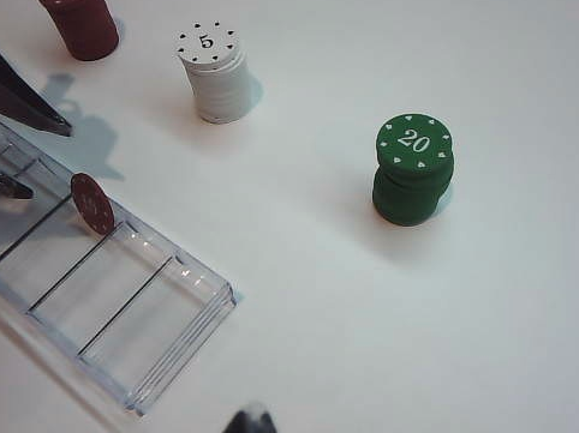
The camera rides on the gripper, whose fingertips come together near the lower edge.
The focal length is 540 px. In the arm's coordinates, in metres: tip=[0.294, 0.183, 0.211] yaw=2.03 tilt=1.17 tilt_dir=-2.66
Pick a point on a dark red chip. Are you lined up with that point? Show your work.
Dark red chip: pixel (93, 203)
Going straight down, the gripper lands: below the image
Offset right in the image ≈ -0.122 m
Offset up in the image ≈ 0.153 m
Image right, in the arm's axes = (cos(yaw), sin(yaw)) = (cos(2.03), sin(2.03)) = (-0.443, 0.896)
Image up, in the arm's axes = (-sin(yaw), cos(yaw)) = (-0.896, -0.443)
Move = offset right × image right + offset up × image up = -0.122 × (-0.443, 0.896) + 0.153 × (-0.896, -0.443) = (-0.083, -0.177) m
New position = tip + move = (0.294, 0.183) + (-0.083, -0.177) = (0.211, 0.006) m
Distance to move = √((-0.083)² + (-0.177)²) = 0.195 m
Lined up (within 0.02 m)? 0.195 ≥ 0.02, so no
